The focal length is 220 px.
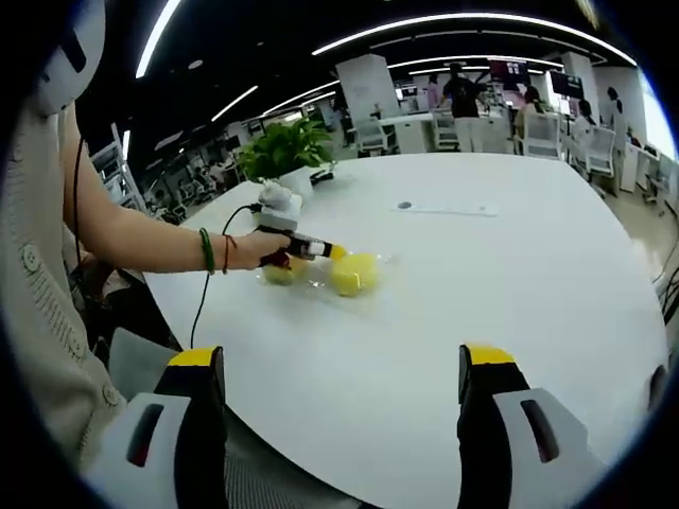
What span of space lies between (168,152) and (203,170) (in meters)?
1.151

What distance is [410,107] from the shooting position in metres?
4.439

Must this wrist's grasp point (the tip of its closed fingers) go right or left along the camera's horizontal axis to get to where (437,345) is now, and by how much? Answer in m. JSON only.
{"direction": "right", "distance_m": 0.115}

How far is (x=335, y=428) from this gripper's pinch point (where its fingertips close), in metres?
0.169

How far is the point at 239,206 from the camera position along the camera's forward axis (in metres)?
1.141

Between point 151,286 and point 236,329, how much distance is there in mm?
659

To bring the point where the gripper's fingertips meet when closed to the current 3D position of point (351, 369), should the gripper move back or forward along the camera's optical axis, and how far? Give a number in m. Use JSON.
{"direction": "forward", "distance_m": 0.137}

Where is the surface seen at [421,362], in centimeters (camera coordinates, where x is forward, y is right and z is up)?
(24.3, 10.1, -14.0)

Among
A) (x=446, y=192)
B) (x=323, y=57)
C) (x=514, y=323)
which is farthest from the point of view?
(x=323, y=57)

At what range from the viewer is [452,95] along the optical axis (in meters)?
1.959

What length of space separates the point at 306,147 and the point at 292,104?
205.04 inches

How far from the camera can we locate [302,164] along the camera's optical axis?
77.2 centimetres

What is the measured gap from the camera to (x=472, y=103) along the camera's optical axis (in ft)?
6.146

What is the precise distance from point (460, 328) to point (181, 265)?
1.368 ft

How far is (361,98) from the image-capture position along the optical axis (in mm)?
4416

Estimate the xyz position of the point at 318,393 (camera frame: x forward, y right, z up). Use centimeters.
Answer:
(24.5, -2.8, -18.5)

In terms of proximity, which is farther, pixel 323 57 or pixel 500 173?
pixel 323 57

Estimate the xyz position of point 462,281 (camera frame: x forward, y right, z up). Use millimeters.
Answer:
(325, 197, -50)

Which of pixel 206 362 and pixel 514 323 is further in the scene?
pixel 514 323

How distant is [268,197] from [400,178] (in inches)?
22.72

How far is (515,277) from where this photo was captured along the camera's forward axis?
287 millimetres

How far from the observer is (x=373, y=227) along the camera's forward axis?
1.771 ft

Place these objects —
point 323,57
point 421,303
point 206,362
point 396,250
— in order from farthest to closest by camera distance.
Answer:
point 323,57 > point 396,250 > point 421,303 > point 206,362

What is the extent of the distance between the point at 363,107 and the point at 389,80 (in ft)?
3.302

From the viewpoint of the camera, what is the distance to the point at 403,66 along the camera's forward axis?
3.997m

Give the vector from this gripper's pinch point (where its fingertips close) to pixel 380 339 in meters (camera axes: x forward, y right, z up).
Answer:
(0.162, 0.043, -0.068)
